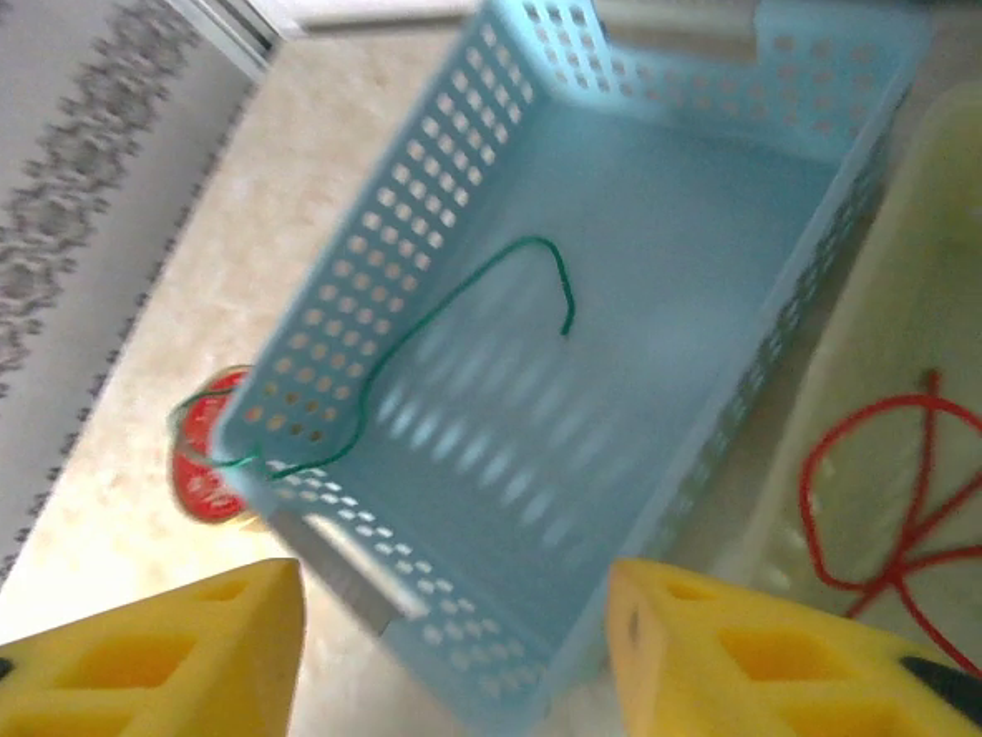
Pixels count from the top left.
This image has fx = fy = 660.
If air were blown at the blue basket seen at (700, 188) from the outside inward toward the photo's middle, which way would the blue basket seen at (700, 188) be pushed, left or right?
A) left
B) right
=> A) left
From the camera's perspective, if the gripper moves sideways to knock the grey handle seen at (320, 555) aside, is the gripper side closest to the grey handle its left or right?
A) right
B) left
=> B) left
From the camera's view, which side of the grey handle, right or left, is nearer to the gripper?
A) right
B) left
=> A) right
